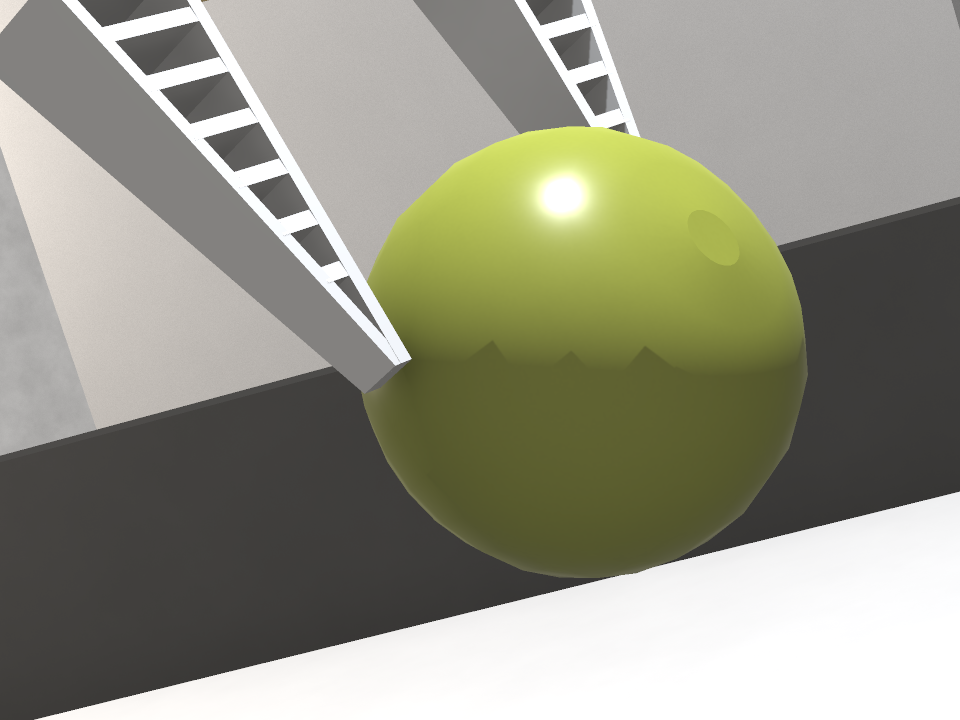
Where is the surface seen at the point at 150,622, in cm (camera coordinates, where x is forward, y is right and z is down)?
(171.5, -17.8, 14.2)

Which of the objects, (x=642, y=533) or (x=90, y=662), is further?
(x=90, y=662)

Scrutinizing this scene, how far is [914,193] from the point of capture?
5.436 ft

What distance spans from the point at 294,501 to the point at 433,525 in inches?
2.98

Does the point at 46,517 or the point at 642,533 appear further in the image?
the point at 46,517

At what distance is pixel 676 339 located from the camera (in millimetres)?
541

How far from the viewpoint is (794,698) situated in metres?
1.371

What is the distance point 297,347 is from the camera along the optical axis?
1741 millimetres

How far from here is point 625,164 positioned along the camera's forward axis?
557 millimetres

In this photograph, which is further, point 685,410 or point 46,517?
point 46,517

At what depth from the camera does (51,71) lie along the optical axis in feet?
1.779

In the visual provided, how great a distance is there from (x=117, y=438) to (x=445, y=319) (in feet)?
3.817

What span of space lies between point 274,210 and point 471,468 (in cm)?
5.7

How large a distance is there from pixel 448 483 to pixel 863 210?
3.719 ft

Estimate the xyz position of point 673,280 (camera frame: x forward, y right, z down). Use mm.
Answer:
(544, 33, -14)

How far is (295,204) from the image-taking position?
1.809ft

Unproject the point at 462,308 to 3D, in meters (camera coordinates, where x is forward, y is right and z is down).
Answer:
(0.544, -0.003, -0.009)

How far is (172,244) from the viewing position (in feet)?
5.710

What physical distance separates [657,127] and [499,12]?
1.058 metres

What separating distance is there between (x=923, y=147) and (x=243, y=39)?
36.7 cm

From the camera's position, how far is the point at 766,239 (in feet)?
1.867
